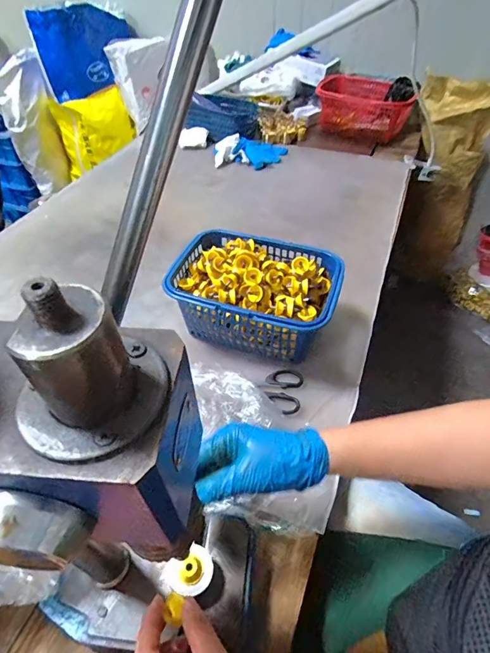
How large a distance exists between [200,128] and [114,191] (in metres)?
0.352

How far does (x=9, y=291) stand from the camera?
69.0 cm

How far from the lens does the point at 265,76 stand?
1235 millimetres

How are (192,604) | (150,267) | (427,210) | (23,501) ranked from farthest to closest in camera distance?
(427,210)
(150,267)
(192,604)
(23,501)

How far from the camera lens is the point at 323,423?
0.537m

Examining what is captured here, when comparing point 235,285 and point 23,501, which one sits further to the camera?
point 235,285

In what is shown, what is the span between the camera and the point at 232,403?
1.527 ft

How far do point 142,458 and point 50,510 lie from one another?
0.043 metres

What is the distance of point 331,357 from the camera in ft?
2.022

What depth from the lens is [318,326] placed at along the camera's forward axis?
20.61 inches

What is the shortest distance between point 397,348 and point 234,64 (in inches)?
43.45

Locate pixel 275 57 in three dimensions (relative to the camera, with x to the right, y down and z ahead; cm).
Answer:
(10.1, -89.9, 132.2)

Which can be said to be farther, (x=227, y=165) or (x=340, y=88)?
(x=340, y=88)

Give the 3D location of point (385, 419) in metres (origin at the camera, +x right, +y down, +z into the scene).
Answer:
(0.126, 0.083, 0.353)

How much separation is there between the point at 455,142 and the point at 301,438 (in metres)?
1.262

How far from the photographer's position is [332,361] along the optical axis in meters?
0.611

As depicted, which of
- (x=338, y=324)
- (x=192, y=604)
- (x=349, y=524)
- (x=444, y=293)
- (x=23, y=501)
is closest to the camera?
(x=23, y=501)

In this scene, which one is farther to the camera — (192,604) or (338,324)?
(338,324)

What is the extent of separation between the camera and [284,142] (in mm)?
1151

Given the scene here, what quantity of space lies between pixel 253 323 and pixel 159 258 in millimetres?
339

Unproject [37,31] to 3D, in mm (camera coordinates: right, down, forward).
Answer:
(-647, -918, 1230)

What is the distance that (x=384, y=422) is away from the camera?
0.350 metres

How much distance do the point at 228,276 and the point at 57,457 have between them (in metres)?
0.454
